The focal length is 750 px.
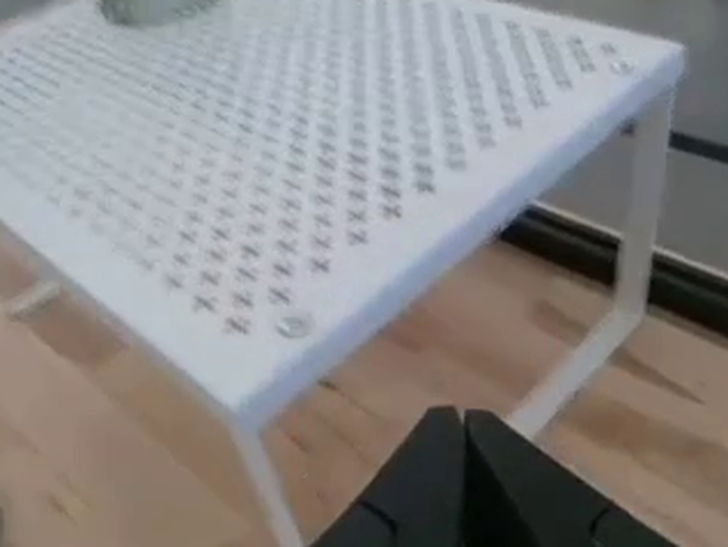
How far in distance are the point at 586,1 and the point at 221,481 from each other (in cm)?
269.1

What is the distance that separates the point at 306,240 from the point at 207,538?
0.175 m

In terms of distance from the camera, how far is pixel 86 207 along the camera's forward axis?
10.74 inches

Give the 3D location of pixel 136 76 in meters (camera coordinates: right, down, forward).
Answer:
(-0.104, -0.090, 0.351)

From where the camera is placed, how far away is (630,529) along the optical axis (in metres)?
0.066

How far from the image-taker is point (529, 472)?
0.260 ft

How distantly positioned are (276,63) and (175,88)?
4.6 cm

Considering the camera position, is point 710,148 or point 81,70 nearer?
point 81,70

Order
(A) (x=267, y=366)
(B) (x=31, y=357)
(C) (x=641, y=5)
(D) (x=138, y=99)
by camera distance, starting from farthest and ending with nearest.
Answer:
1. (C) (x=641, y=5)
2. (B) (x=31, y=357)
3. (D) (x=138, y=99)
4. (A) (x=267, y=366)

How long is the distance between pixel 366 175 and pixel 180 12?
19.5 cm

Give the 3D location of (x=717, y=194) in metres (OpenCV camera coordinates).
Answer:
(0.852, -0.190, 1.776)

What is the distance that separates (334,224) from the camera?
0.242 metres

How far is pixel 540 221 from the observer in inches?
17.62

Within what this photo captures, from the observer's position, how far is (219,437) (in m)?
0.382

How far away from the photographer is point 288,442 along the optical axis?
37.4cm

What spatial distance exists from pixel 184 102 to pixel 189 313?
0.136 m

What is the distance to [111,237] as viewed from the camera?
25.6 centimetres

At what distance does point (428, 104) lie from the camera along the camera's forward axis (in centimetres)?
29.0

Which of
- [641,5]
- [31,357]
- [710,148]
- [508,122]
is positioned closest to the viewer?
[508,122]

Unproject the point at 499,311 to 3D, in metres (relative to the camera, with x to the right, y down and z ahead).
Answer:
(0.077, 0.022, 0.420)

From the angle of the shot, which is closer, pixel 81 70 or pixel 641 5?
pixel 81 70

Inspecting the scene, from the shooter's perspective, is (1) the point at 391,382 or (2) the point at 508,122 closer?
(2) the point at 508,122

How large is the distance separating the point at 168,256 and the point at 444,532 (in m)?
0.192
